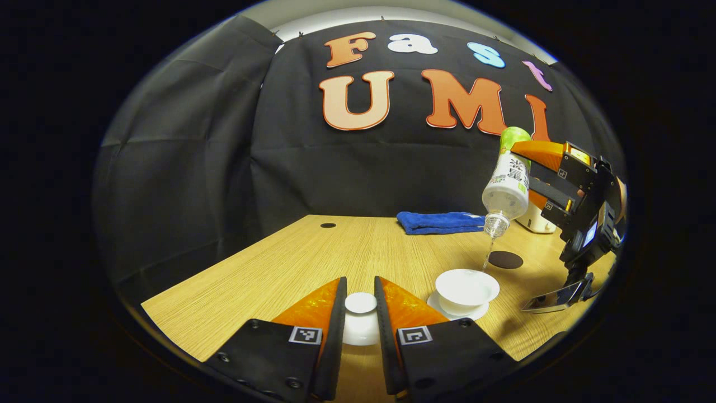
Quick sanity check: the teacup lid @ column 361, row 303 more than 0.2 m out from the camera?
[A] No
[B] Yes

[A]

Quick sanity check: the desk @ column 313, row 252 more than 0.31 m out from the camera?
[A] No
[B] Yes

[B]

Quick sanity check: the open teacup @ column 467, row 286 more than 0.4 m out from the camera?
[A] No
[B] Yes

[A]

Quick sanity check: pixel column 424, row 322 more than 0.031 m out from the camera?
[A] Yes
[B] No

[A]

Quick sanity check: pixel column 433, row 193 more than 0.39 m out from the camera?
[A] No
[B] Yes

[B]

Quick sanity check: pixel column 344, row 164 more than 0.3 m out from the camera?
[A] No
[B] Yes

[B]

